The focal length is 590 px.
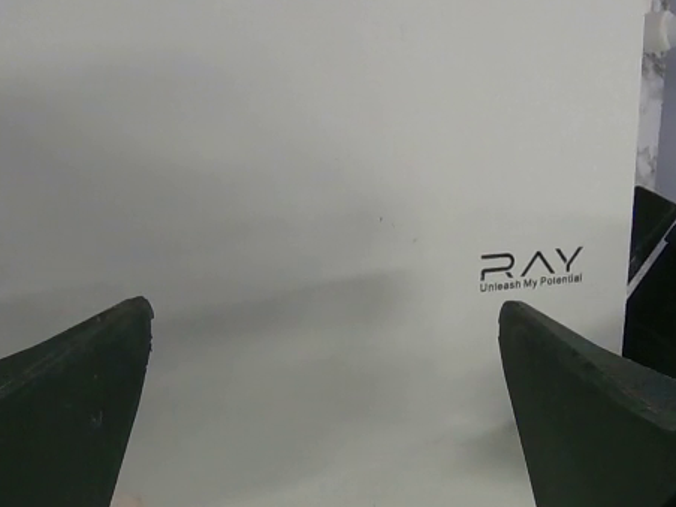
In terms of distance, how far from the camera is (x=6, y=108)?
0.516 feet

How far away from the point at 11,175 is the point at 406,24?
0.12m

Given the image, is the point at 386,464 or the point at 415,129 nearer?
the point at 415,129

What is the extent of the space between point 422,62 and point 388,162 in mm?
32

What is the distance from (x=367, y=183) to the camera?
0.18 metres

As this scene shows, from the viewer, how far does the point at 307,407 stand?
19.2 cm

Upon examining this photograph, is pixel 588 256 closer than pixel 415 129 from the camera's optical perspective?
No

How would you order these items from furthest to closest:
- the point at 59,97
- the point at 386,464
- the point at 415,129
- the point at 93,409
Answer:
the point at 386,464, the point at 415,129, the point at 59,97, the point at 93,409

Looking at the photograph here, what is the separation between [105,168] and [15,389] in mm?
87

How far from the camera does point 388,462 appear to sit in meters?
0.21

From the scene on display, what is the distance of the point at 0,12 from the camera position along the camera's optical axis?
0.15 metres

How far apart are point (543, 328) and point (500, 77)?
0.10 meters

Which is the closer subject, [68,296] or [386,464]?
[68,296]

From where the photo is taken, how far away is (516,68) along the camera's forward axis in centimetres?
18.5

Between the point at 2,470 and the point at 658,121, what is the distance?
73.3cm

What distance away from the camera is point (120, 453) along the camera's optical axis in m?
0.13

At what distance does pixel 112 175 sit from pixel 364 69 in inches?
3.10

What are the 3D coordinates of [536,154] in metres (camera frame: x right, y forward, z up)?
(0.066, 0.193, 0.033)

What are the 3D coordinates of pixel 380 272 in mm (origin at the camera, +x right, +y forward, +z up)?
(14, 188, -6)

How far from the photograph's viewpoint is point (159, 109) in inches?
6.46

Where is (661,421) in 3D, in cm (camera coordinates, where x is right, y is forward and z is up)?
(4.1, 7.4, -2.1)

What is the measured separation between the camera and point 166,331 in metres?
0.18

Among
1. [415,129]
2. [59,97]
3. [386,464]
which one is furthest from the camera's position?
[386,464]
